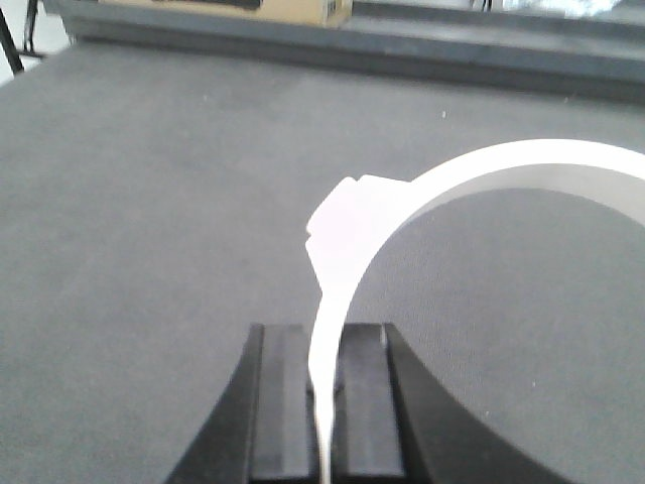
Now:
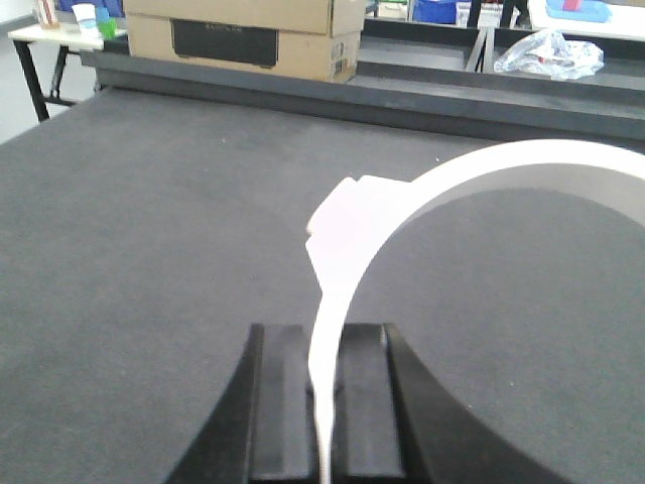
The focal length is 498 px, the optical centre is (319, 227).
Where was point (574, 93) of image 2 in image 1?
[593, 31]
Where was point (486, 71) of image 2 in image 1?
[494, 8]
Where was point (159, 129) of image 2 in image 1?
[133, 87]
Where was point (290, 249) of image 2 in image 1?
[281, 227]
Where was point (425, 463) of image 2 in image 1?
on the gripper
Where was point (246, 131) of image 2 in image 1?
[230, 86]
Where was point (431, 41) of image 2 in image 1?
out of view
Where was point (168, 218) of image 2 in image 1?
[144, 193]
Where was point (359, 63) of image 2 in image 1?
[354, 3]
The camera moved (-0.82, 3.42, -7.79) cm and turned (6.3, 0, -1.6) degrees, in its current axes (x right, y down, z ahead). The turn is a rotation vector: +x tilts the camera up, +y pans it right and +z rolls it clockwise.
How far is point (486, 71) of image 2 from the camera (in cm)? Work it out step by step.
Match in image 1: (494, 8)
Lens distortion: small
Corrected for the turn = (494, 8) rotated by (-6.3, 0, 1.6) degrees = (492, 75)
Shift in x = 492 − 486 = 6 px, too small to triangulate
Depth by eye ≈ 137.6 cm
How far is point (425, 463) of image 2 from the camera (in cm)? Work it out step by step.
Match in image 1: it moves with the camera, so can't triangulate
Depth by eye ≈ 7.3 cm
